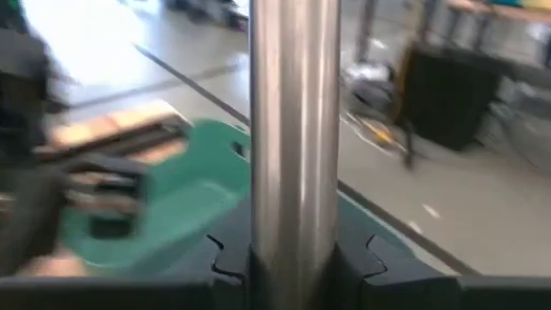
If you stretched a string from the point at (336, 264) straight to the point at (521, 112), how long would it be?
3.19 m

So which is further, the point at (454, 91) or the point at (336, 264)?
the point at (454, 91)

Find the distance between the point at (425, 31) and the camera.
2.55 m

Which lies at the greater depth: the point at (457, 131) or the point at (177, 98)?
the point at (177, 98)

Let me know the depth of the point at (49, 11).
4.36 m

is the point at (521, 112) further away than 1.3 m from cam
yes

